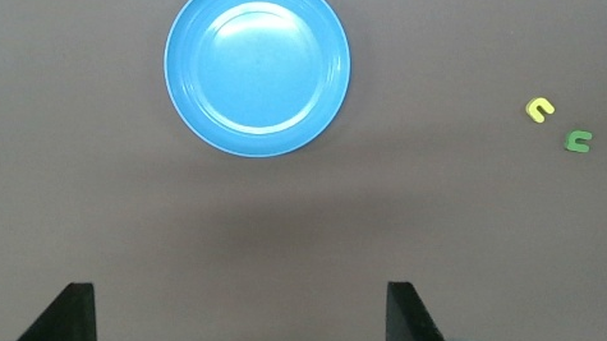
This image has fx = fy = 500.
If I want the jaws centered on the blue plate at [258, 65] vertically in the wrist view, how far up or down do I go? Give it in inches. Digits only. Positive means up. 2.9
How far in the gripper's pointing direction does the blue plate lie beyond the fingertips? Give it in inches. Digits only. 15.2
